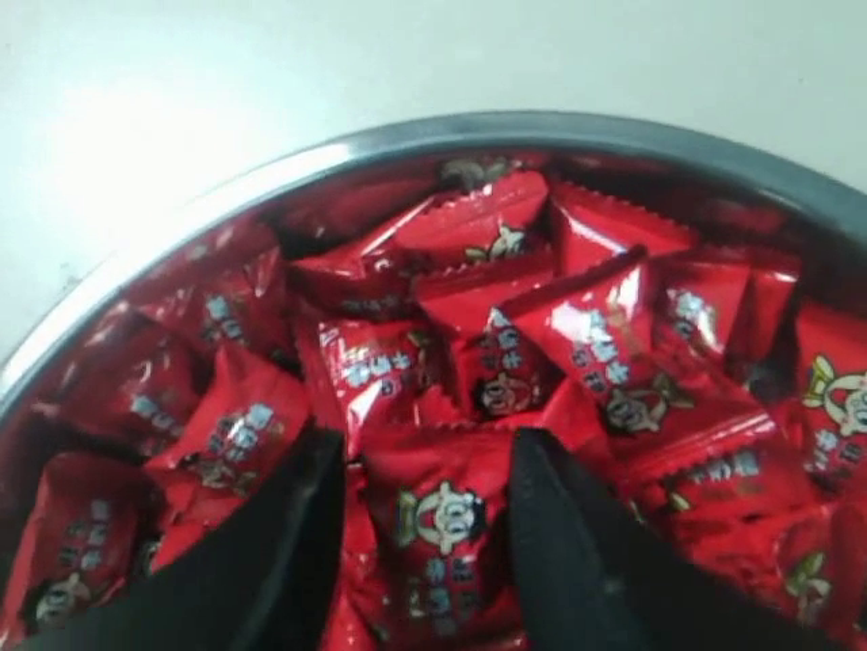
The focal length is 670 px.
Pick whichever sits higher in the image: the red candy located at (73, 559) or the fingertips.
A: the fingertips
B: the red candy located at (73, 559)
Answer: A
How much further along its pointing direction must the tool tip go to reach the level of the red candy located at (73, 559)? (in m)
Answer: 0.007 meters
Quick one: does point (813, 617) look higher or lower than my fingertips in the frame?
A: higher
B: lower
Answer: B
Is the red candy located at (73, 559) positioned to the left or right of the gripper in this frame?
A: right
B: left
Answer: B
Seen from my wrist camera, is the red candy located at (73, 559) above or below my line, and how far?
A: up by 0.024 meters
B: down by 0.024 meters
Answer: B
